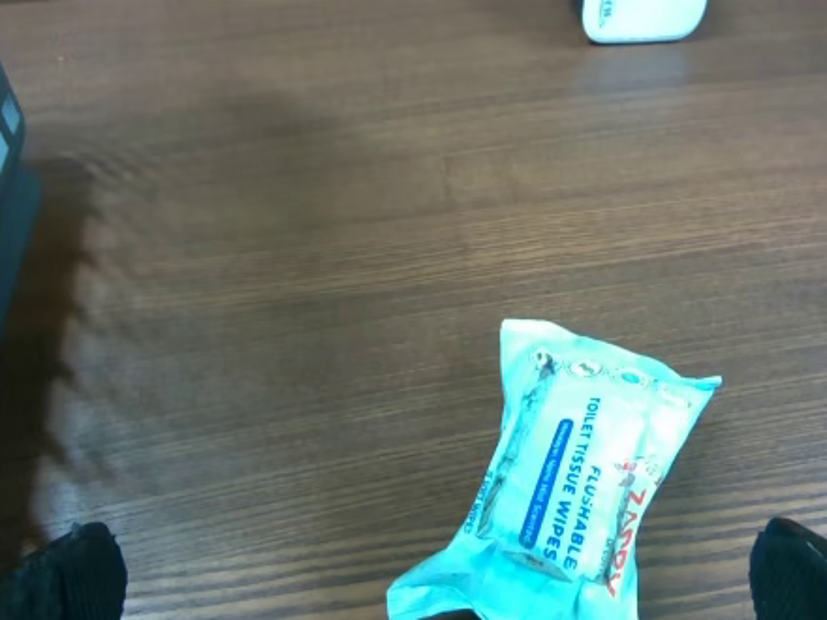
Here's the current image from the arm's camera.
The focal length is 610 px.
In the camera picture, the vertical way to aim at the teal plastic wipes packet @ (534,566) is down.
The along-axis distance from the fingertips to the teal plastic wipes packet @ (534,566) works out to 55 mm.
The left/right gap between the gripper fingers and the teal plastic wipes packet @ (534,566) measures 27 mm to the right.
